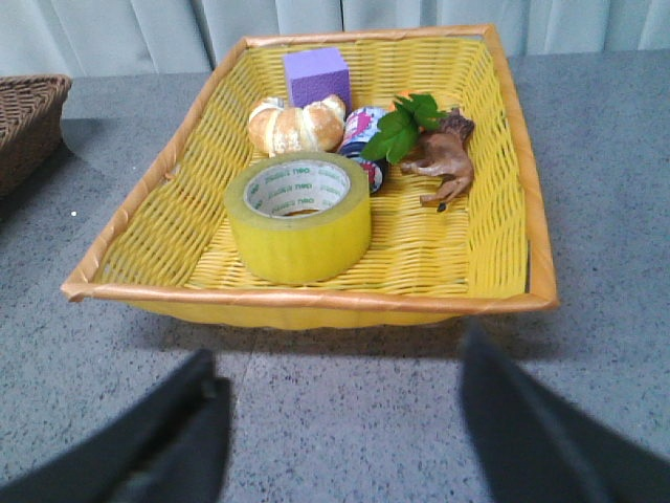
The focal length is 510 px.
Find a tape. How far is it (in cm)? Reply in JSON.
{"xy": [298, 206], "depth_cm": 45.3}
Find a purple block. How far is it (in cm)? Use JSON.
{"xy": [317, 73], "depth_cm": 50.4}
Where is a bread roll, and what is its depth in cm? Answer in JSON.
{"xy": [280, 128], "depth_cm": 48.1}
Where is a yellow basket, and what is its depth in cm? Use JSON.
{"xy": [475, 257], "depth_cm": 37.4}
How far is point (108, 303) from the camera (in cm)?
39.8
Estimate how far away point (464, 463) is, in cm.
28.0
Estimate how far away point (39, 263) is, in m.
0.445
